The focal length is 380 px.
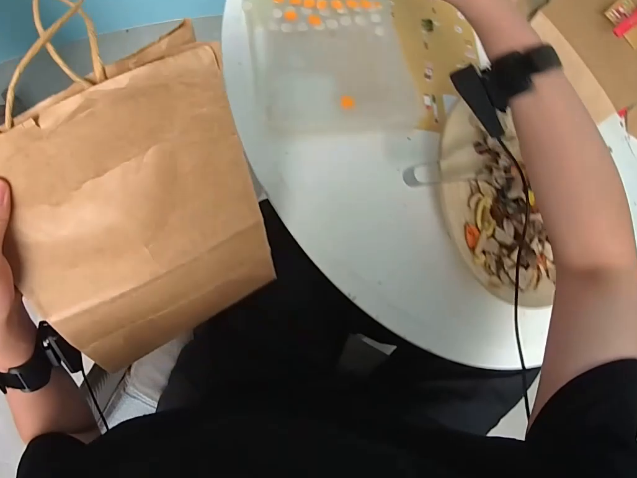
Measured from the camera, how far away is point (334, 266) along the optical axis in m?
0.415

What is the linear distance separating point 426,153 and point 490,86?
6.31 inches

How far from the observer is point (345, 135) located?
16.57 inches

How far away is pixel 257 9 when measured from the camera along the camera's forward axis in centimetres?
41.1

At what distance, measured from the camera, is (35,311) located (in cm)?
28.0

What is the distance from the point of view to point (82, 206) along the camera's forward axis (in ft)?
0.715

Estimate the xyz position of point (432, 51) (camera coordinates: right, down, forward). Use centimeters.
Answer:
(16.0, -24.9, 45.6)

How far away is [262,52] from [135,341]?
35.0 centimetres

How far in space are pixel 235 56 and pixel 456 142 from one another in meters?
0.280

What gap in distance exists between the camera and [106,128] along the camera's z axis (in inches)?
7.41

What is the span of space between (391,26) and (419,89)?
0.094 metres

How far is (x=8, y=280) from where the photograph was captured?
0.200 meters

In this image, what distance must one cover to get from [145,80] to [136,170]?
66 millimetres

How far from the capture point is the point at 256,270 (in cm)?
36.0

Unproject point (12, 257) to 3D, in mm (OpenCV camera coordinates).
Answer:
(-221, 17, 211)

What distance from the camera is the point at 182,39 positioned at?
0.190m

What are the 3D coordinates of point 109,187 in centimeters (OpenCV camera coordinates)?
(-13.4, -3.2, 21.8)
